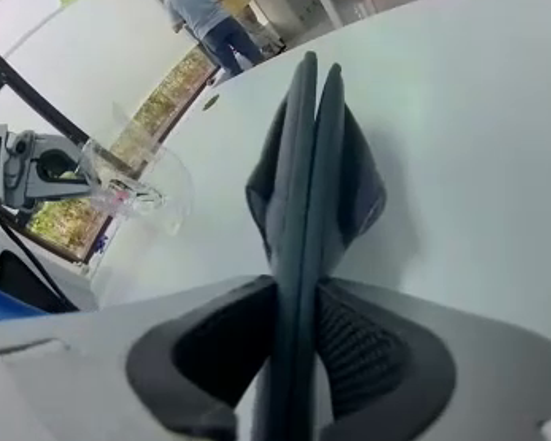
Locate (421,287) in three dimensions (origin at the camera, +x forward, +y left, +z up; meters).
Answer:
(0.135, -0.088, -0.045)

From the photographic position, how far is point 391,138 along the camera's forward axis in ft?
0.64

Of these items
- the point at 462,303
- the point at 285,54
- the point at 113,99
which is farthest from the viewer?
the point at 113,99

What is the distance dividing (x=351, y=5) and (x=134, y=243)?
3.55 meters

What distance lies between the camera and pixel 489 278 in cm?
11.0

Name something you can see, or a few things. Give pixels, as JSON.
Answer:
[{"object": "slipper", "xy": [310, 175]}]

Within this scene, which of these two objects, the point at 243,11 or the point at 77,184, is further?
the point at 243,11

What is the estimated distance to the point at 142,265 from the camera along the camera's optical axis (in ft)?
1.21

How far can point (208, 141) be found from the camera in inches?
17.33

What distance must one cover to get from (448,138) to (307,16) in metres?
3.66

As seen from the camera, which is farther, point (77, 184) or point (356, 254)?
point (77, 184)

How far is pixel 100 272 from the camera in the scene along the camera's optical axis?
479mm

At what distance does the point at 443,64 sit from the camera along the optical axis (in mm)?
183

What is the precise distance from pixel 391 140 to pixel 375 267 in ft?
0.38

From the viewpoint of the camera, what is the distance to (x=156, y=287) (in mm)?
317

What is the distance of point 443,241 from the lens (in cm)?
13.6

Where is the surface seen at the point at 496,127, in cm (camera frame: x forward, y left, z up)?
(13.2, -17.1, 6.2)

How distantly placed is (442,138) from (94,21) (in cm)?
290.3
